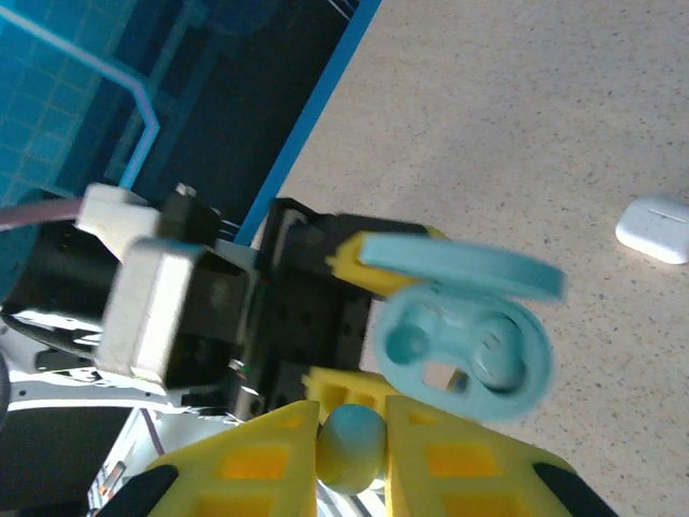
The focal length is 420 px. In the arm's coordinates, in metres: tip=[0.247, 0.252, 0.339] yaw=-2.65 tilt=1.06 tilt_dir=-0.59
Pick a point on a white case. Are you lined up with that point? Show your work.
White case: pixel (652, 228)
Spot straight below the gripper: (352, 419)
Gap right in the image ≈ 0.057 m
Gap up in the image ≈ 0.152 m
Image right, in the arm's axes = (cos(yaw), sin(yaw)) = (cos(-2.65), sin(-2.65)) = (-0.882, -0.472)
Image up, in the arm's axes = (-sin(yaw), cos(yaw)) = (0.472, -0.882)
Move = gap right × image right + gap up × image up = 0.057 × (-0.882, -0.472) + 0.152 × (0.472, -0.882) = (0.021, -0.161) m
Target = tip + move = (0.247, 0.252) + (0.021, -0.161) = (0.268, 0.091) m
Distance to move = √(0.021² + (-0.161)²) = 0.162 m
Lined up (within 0.02 m)? 0.162 ≥ 0.02, so no
